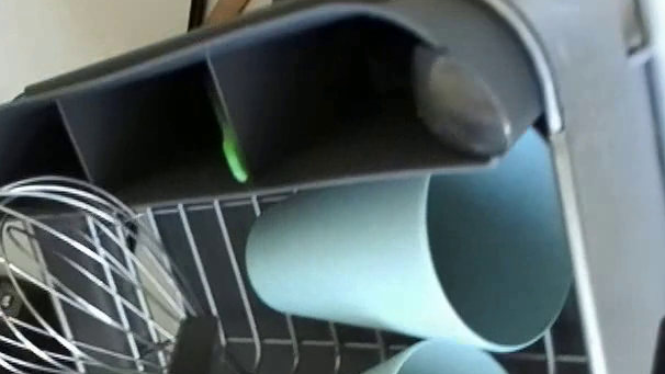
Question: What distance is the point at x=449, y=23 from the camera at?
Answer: approximately 0.235 meters

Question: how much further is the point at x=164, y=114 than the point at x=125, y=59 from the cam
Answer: approximately 0.058 meters

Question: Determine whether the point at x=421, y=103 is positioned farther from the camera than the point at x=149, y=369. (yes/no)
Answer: no

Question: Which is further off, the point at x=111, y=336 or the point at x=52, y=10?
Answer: the point at x=52, y=10

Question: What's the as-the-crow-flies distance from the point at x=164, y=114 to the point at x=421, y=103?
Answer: approximately 0.165 meters

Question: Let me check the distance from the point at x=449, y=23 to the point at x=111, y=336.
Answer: approximately 0.345 meters

